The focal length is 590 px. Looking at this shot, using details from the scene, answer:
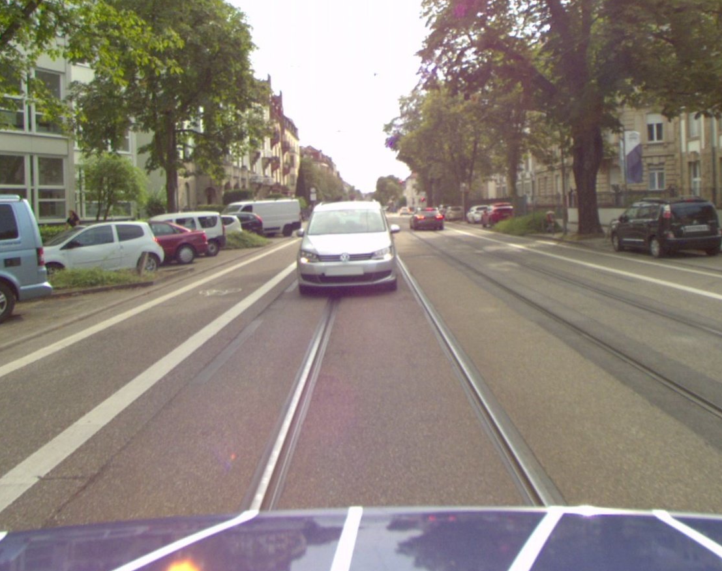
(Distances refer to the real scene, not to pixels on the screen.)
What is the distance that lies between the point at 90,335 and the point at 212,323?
173 centimetres

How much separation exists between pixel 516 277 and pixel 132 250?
951cm

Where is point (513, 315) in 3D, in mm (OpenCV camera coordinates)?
(2249, 402, 8895)

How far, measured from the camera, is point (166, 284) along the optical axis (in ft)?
44.9

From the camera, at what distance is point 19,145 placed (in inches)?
934

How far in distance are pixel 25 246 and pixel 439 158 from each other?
47.8 m

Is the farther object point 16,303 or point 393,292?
point 393,292

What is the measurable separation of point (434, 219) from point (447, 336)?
28418 mm

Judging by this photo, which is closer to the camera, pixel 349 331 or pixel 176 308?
pixel 349 331

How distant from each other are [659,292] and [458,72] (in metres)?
18.7

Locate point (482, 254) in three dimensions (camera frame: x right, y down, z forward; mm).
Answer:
(3923, -1068, 19175)

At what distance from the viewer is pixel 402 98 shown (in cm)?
6823

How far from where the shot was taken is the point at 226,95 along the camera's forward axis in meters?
22.8

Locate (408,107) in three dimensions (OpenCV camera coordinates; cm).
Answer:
(557, -2104, 6783)

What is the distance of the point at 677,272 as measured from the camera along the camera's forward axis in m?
13.8

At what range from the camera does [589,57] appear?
76.0 feet

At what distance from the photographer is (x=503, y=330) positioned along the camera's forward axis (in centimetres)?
791

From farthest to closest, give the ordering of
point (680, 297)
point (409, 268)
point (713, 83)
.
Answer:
point (713, 83), point (409, 268), point (680, 297)

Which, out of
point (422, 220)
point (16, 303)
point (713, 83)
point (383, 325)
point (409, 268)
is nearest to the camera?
point (383, 325)

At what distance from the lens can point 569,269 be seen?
14506 mm

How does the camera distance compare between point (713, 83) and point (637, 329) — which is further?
point (713, 83)

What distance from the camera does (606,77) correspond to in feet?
69.8

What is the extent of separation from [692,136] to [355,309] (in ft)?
106
